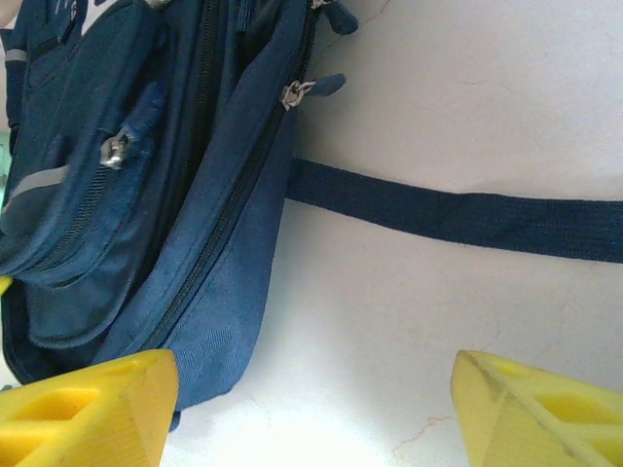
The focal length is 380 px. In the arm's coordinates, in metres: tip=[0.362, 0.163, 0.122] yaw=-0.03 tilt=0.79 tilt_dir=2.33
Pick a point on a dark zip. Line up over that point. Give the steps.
Dark zip: pixel (249, 175)
Going straight down, the gripper lands at: (444, 315)
Gap right in the image ≈ -0.063 m
Gap up in the image ≈ 0.062 m
Image right, in the arm's axes = (cos(yaw), sin(yaw)) = (cos(-0.03), sin(-0.03)) = (1.000, -0.030)
Image up, in the arm's axes = (-sin(yaw), cos(yaw)) = (0.030, 1.000)
Move = gap right × image right + gap up × image up = -0.063 × (1.000, -0.030) + 0.062 × (0.030, 1.000) = (-0.061, 0.064) m
New position = tip + move = (0.362, 0.163) + (-0.061, 0.064) = (0.301, 0.227) m
Length of the move = √((-0.061)² + 0.064²) = 0.088 m
Lined up before moving (within 0.02 m)? 0.088 ≥ 0.02, so no
